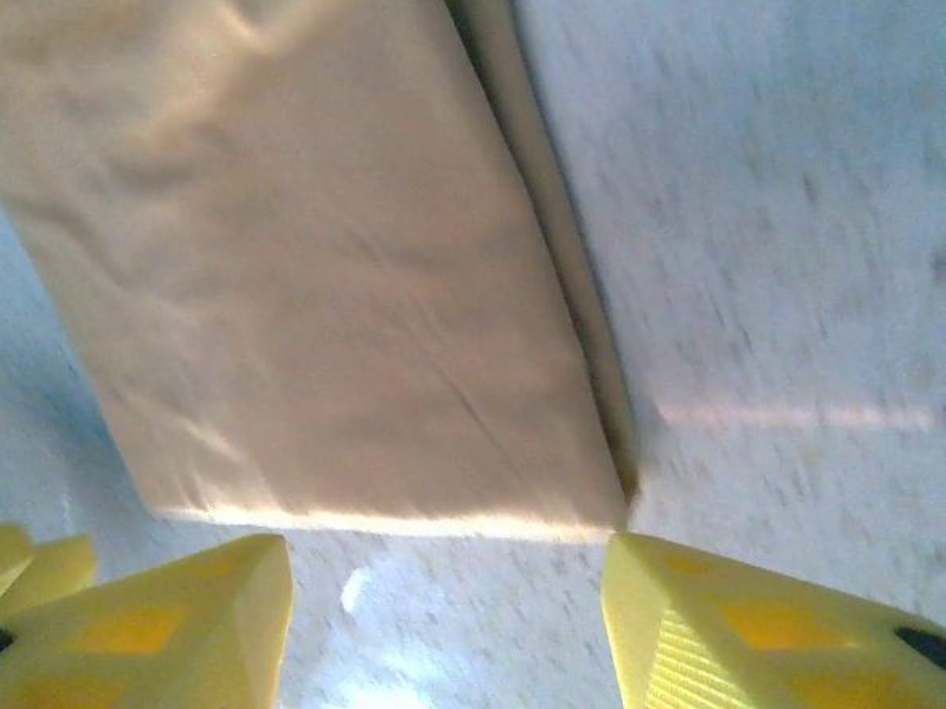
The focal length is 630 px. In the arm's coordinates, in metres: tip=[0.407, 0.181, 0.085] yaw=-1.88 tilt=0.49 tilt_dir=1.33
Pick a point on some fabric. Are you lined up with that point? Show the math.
Fabric: pixel (239, 144)
Going straight down, the gripper lands at: (585, 351)
Error right in the image ~ -0.102 m
Error up in the image ~ 0.040 m
Image right, in the arm's axes = (cos(yaw), sin(yaw)) = (cos(-1.88), sin(-1.88)) = (-0.304, -0.953)
Image up, in the arm's axes = (-sin(yaw), cos(yaw)) = (0.953, -0.304)
Move = error right * image right + error up * image up = -0.102 * (-0.304, -0.953) + 0.040 * (0.953, -0.304) = (0.069, 0.085) m
Target = tip + move = (0.407, 0.181) + (0.069, 0.085) = (0.476, 0.266) m
Distance to move = sqrt(0.069**2 + 0.085**2) = 0.109 m
Lined up (within 0.02 m)? 0.109 >= 0.02, so no
